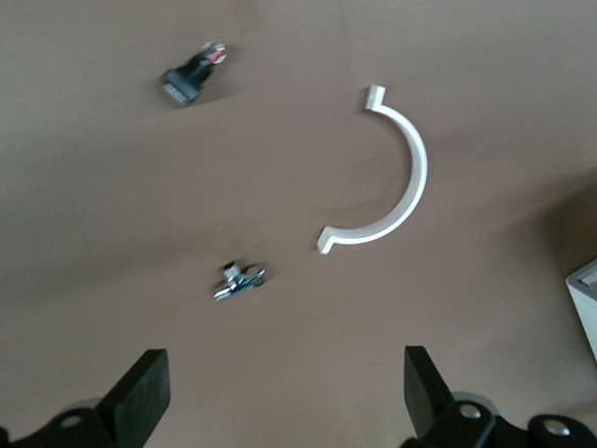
> how far is the white curved strip off the gripper centerline, left or right (cm)? Roughly is fine.
right by 3
> With 63 centimeters more along my pointing direction, would I still be short of the white curved strip?
no
